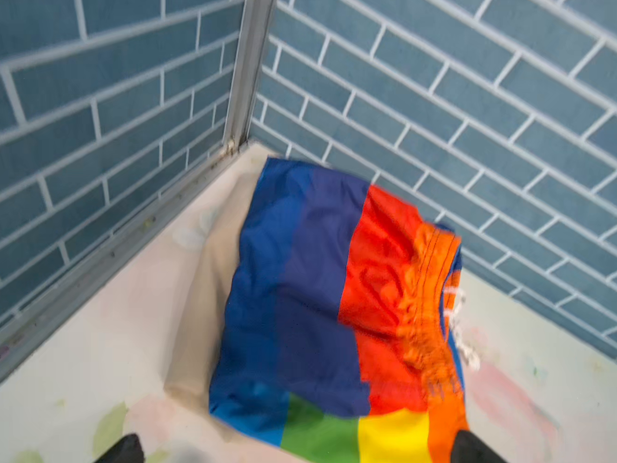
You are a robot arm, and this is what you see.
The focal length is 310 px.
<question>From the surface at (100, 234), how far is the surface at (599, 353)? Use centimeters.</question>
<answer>79.8 cm</answer>
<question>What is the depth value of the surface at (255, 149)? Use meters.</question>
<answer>0.549 m</answer>
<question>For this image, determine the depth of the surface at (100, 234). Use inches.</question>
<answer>14.3 in</answer>
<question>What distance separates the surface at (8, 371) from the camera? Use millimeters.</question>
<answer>234 mm</answer>
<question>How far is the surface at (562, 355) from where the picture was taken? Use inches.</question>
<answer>19.8 in</answer>
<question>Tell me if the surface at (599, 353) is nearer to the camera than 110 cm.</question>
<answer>yes</answer>
